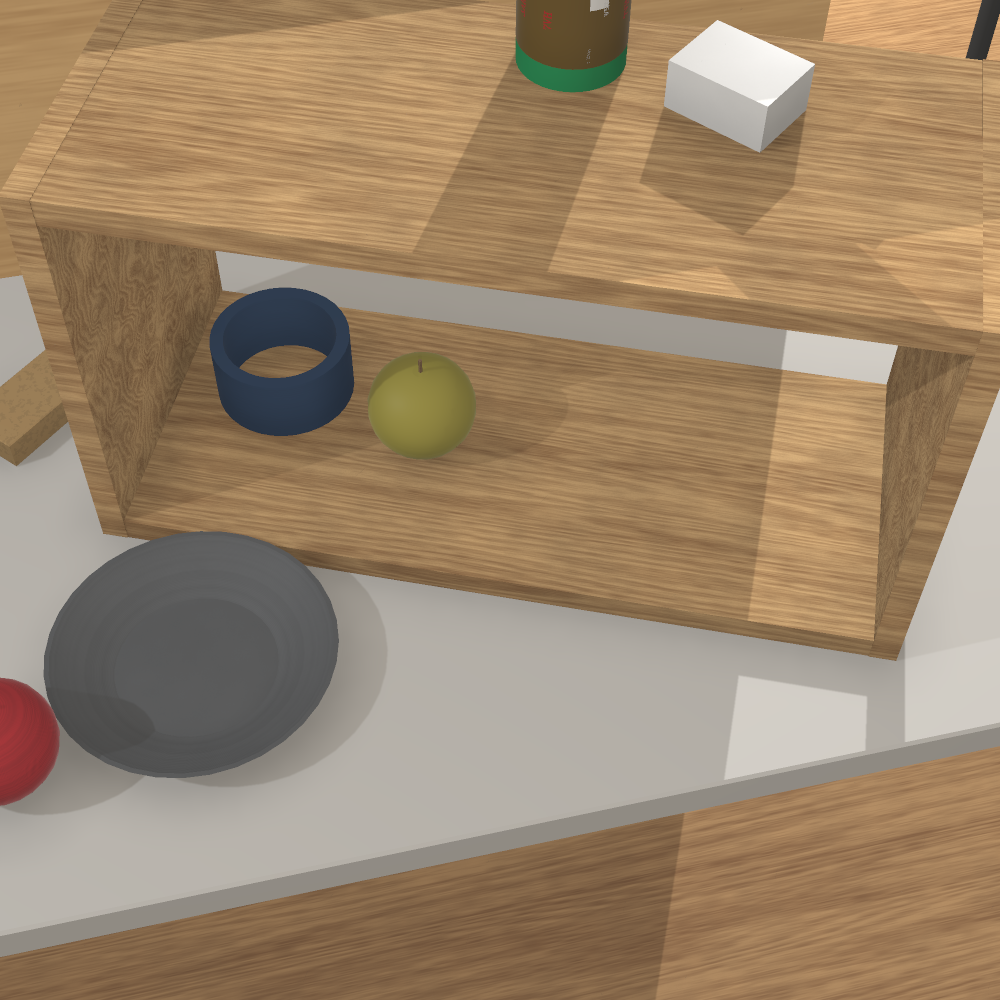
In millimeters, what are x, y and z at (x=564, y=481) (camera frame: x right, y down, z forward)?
(43, -12, 1045)

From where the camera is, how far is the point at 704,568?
1.001 m

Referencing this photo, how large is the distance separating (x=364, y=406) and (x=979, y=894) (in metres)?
0.955

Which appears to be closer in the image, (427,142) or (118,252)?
(427,142)

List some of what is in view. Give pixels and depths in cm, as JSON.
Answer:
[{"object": "box", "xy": [29, 410], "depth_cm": 107.3}]

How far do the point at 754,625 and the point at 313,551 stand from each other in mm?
282

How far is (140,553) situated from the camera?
998 millimetres

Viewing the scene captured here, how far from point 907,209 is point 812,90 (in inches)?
4.12

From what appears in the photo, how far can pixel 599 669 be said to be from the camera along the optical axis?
0.974 meters

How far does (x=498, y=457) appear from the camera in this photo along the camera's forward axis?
3.468ft

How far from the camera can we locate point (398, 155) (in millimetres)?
834

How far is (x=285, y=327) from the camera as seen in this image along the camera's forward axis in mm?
1105

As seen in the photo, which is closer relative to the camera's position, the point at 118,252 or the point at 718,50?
the point at 718,50

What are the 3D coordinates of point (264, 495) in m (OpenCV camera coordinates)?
(-0.155, -0.003, 1.035)

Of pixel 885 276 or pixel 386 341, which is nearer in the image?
pixel 885 276

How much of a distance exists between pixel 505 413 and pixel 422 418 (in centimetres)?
9.2

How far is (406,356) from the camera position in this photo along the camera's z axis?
1.030 meters

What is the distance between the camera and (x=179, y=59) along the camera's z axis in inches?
34.80
